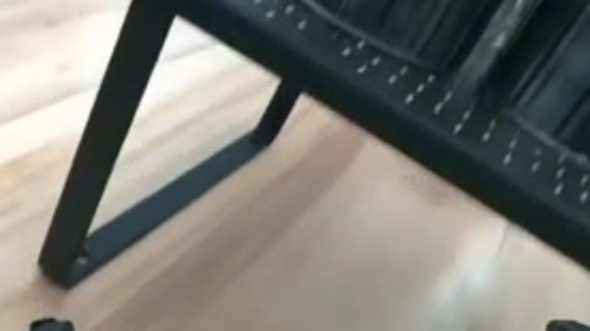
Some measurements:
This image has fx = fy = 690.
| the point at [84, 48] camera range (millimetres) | 441 |
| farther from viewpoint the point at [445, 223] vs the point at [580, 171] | point at [445, 223] |
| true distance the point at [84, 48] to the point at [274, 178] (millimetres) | 150 |
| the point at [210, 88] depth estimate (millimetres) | 469 |
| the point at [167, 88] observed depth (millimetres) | 447 |
